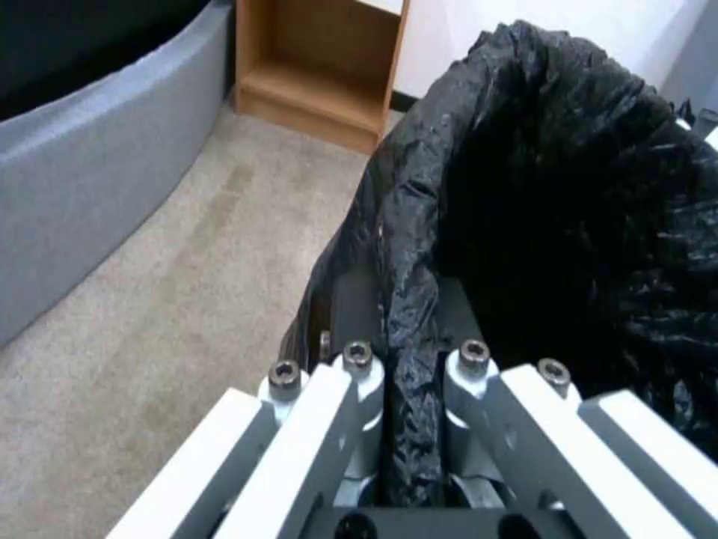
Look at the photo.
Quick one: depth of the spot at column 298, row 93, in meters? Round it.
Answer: That's 0.98 m.
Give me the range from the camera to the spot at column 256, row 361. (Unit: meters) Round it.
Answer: Somewhere near 0.52 m.
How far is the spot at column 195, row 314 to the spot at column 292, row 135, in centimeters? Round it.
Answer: Around 53 cm, point to point.
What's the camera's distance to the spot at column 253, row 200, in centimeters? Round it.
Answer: 76 cm or so.
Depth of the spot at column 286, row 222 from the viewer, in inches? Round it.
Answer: I'd estimate 29 in.
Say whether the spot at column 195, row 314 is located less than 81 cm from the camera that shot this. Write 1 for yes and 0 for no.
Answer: 1
